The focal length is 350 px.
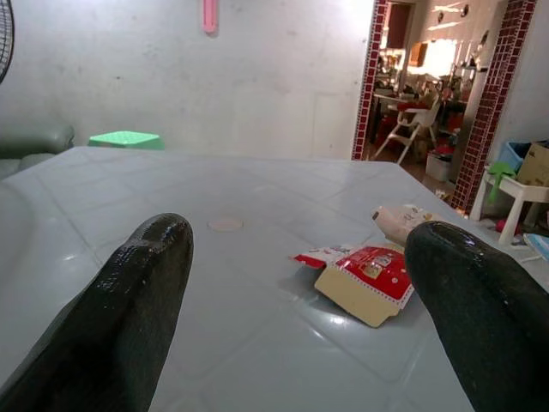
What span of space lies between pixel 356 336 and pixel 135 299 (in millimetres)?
255

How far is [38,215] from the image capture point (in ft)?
1.516

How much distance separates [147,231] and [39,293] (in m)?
0.297

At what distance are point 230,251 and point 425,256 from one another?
329 mm

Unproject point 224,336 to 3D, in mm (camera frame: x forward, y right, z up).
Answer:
(276, -42, -103)

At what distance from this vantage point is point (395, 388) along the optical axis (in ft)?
0.786

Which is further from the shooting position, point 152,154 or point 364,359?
point 152,154

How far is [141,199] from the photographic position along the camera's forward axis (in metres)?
0.538

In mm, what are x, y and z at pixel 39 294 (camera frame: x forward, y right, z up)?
(311, -212, -80)

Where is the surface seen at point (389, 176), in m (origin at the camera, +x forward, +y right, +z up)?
(0.806, 0.258, 0.068)

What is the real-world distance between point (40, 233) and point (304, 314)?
331mm

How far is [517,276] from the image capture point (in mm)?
70

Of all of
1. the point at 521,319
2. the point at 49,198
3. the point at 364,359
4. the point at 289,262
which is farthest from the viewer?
the point at 49,198

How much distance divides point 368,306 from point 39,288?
11.83 inches

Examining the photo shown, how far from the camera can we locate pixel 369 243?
1.461 ft

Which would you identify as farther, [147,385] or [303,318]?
[303,318]

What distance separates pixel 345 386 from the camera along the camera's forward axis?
23.9 cm

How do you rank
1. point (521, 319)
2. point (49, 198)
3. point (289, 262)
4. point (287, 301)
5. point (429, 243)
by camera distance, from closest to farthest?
1. point (521, 319)
2. point (429, 243)
3. point (287, 301)
4. point (289, 262)
5. point (49, 198)

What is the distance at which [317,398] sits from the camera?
228 mm

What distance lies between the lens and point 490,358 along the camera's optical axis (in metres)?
0.069

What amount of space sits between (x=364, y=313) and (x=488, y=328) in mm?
251

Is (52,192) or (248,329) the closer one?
(248,329)

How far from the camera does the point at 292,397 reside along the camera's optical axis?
0.228 metres
